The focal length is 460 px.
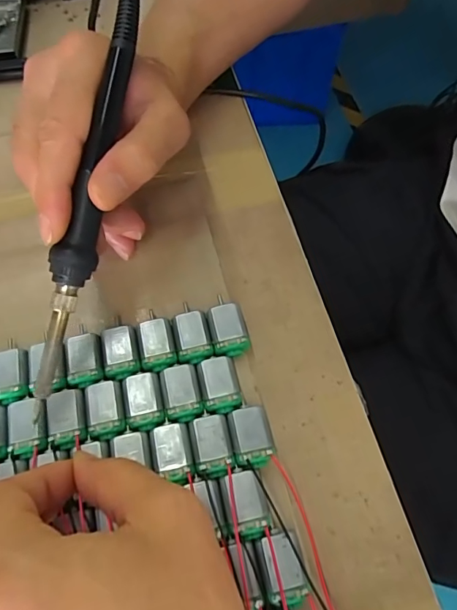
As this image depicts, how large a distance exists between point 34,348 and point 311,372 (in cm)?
14.8

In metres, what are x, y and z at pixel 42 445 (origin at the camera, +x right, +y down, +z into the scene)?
(-0.091, 0.066, 0.229)

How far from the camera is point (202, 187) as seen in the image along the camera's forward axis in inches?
11.68

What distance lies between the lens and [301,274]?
0.278 metres

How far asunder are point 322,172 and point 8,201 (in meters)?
0.277

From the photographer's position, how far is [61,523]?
217 millimetres

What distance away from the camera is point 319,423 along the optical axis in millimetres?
251

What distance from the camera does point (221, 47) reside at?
29.3cm

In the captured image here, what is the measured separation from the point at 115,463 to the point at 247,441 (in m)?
0.064

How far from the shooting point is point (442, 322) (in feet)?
1.201

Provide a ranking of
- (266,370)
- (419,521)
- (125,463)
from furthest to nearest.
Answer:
(419,521) → (266,370) → (125,463)

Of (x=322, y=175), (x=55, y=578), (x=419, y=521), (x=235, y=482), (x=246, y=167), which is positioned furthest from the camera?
(x=322, y=175)

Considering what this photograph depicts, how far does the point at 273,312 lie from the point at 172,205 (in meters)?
0.093

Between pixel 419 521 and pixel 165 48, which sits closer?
pixel 165 48

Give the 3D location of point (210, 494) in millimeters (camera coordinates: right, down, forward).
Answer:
(-9, 84, 225)

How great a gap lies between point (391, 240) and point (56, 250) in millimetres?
280

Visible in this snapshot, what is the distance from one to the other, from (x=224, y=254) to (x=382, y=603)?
7.10 inches

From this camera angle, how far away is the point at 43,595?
0.131 metres

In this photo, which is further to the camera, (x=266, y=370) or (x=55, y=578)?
(x=266, y=370)

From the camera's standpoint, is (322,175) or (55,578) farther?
(322,175)

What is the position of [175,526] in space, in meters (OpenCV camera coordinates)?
(-0.018, 0.071, 0.162)

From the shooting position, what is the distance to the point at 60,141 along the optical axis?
194 mm

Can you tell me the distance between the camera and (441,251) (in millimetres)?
373
